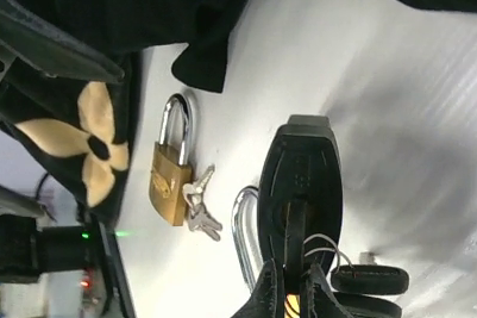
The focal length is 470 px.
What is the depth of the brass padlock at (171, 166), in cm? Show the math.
True span ≈ 10.1 cm
Edge pixels: (165, 219), (181, 94)
Apparent span = √((181 − 165)² + (219 − 94)²) = 126 px
Depth = focal length × true span ÷ apparent span = 470 × 10.1 ÷ 126 = 37.7 cm
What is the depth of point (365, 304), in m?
0.158
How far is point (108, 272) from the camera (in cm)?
58.9
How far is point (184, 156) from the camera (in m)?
0.360
